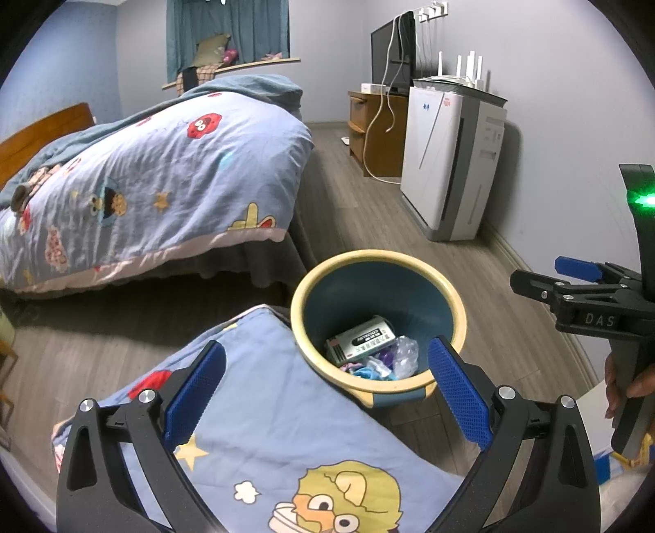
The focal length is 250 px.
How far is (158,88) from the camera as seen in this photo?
6.173ft

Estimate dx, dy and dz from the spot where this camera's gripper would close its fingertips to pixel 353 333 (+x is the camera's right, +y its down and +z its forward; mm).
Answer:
(55, 95, 377)

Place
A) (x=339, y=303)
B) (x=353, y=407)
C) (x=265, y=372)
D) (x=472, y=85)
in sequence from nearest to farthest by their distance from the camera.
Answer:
(x=353, y=407) < (x=265, y=372) < (x=339, y=303) < (x=472, y=85)

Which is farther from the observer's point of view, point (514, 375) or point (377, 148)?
point (377, 148)

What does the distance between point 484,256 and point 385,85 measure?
999 mm

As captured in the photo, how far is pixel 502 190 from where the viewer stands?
0.77 metres

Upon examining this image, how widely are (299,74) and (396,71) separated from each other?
68.31 inches

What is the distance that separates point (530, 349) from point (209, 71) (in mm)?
3371

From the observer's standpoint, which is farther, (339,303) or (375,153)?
(375,153)

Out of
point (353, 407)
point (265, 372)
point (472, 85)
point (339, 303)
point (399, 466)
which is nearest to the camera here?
point (399, 466)

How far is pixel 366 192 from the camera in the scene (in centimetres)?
124.6

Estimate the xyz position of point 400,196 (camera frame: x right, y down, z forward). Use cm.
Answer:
(37.3, -37.8, 121.3)

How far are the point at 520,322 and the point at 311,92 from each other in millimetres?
2865

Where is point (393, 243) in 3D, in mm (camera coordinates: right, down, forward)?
(244, -100, 911)

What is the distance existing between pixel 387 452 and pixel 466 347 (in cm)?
46.4

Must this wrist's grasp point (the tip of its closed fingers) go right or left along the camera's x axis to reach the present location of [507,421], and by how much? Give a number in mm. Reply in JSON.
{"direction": "right", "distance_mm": 54}

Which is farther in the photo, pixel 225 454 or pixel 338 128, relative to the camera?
pixel 338 128

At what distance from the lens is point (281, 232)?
37.9cm

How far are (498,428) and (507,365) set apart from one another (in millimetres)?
673

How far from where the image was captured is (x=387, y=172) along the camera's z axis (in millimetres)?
1367

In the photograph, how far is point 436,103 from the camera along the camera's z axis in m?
0.67

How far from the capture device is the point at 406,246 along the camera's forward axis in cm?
90.1

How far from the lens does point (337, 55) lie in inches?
79.32

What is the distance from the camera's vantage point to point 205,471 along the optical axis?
204 mm

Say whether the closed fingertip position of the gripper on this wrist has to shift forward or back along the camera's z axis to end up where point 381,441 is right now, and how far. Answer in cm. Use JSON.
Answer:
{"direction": "forward", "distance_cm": 10.8}

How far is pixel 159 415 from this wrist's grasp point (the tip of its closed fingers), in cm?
9.1

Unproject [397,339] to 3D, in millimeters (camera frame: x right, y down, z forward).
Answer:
(145, 142, 496)
